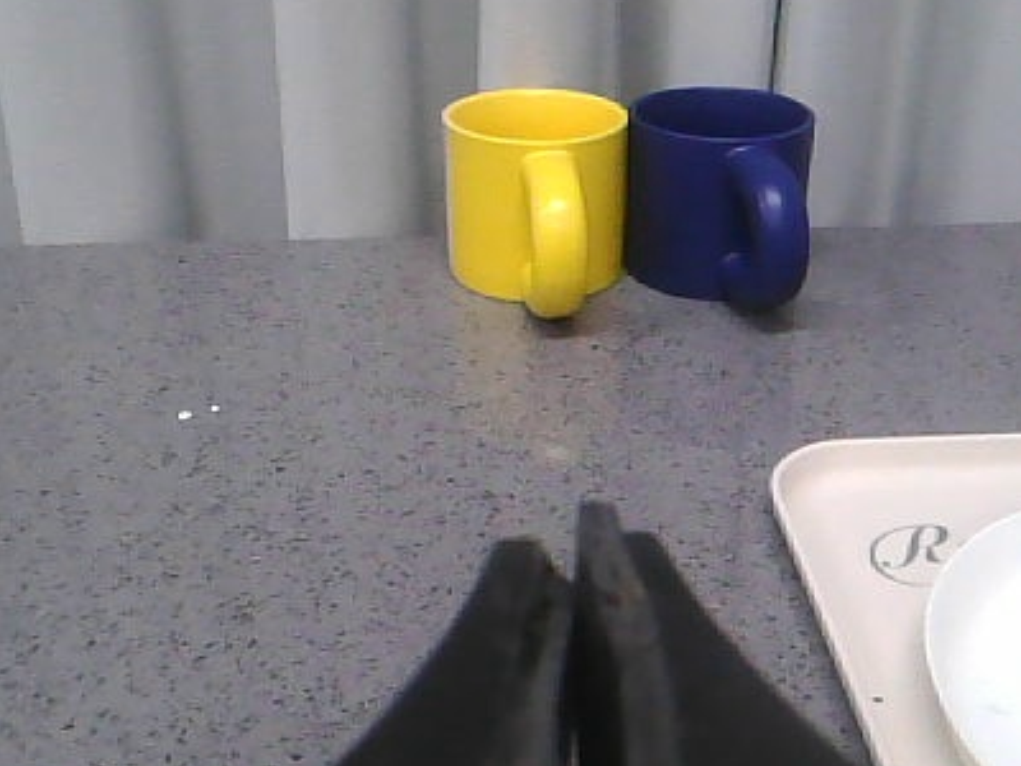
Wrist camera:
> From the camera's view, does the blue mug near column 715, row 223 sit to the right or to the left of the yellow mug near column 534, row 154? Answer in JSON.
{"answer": "right"}
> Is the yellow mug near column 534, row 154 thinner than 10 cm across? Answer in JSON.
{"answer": true}
